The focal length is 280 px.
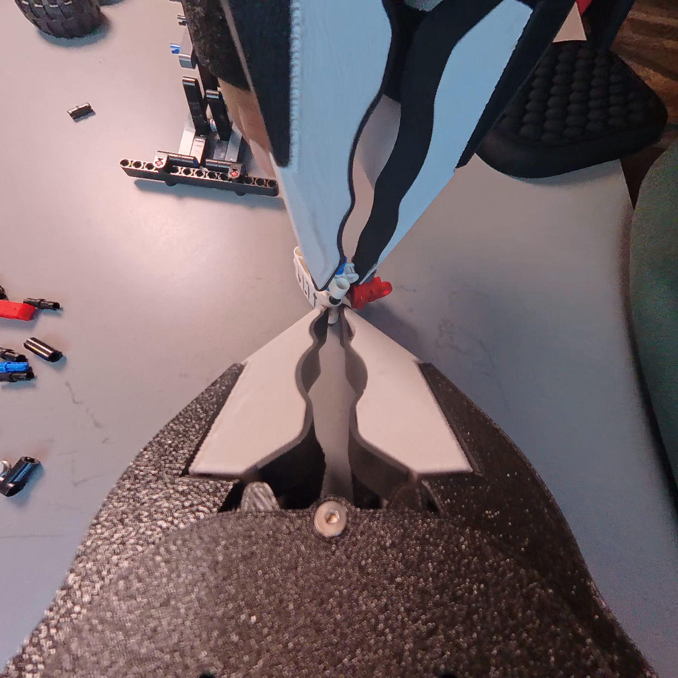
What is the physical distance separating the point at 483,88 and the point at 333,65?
0.162ft

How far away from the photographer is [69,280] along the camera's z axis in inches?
6.68

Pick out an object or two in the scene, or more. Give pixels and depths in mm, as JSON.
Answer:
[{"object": "grey table", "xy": [147, 256], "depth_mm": 179}, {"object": "red connector", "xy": [368, 291], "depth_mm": 155}, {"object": "white sub-assembly", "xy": [339, 290], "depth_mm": 135}]

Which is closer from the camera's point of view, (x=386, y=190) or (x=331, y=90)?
(x=331, y=90)

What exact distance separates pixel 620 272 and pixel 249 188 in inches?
10.53

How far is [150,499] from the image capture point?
0.192 feet

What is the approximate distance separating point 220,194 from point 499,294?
20.4 centimetres

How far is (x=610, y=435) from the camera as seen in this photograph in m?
0.165

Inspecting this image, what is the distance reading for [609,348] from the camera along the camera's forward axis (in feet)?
0.602

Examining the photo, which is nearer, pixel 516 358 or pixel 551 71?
pixel 516 358

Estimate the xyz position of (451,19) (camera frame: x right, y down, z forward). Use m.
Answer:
(0.029, -0.083, 0.074)

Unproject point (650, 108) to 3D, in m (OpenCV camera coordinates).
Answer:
(0.258, -0.192, 0.236)

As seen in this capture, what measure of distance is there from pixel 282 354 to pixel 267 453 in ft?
0.132

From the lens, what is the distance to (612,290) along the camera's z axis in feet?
0.652

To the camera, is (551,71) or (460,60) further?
(551,71)

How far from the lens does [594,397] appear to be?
0.172 m

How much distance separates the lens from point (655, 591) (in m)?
0.141

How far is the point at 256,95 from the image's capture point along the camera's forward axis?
0.217 feet
